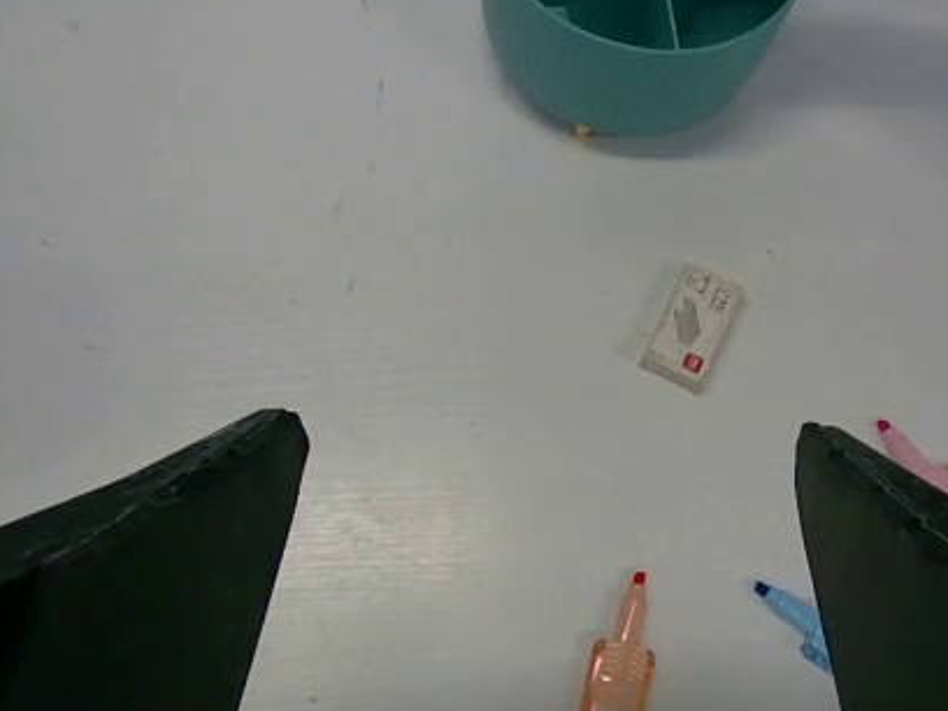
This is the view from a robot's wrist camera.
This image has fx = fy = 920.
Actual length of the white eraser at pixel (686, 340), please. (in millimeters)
It's about 56 mm long.
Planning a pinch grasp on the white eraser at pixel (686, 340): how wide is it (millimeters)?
Maybe 28 mm.
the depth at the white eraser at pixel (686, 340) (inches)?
That's 17 in.
